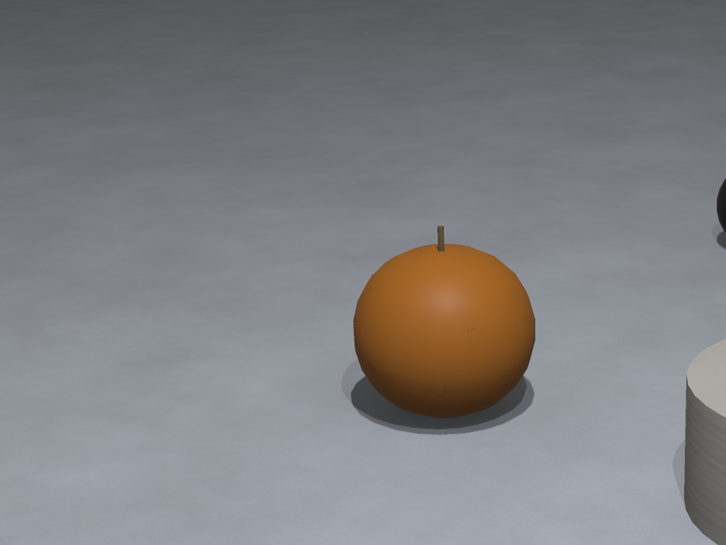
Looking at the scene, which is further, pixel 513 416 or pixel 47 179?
pixel 47 179

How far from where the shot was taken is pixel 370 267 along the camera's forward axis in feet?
2.77

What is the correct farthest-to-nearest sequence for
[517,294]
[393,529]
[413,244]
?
[413,244] > [517,294] > [393,529]

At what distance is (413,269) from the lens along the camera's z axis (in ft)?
2.08

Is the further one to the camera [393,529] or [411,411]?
[411,411]

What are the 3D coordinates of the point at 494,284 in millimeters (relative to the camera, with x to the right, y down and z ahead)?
(52, 5, 632)

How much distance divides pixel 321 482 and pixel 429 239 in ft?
0.98

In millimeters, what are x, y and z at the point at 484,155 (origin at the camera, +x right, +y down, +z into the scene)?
(79, -77, 1051)

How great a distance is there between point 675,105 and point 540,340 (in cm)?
47.2

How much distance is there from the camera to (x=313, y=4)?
165.2 centimetres

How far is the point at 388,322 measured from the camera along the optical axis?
629 millimetres

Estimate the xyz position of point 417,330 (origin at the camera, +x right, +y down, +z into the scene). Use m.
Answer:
(0.021, 0.022, 0.622)

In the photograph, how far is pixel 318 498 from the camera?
0.59 meters

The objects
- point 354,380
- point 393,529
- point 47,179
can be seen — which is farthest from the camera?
point 47,179

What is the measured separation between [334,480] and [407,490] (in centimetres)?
2.9

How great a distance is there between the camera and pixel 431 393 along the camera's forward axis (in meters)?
0.63

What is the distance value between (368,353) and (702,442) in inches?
5.83

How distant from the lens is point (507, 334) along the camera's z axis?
628mm

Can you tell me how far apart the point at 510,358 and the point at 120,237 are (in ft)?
1.15

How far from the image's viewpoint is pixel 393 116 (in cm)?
116.5

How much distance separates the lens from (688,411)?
55.9 cm

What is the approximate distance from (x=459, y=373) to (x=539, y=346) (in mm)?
112
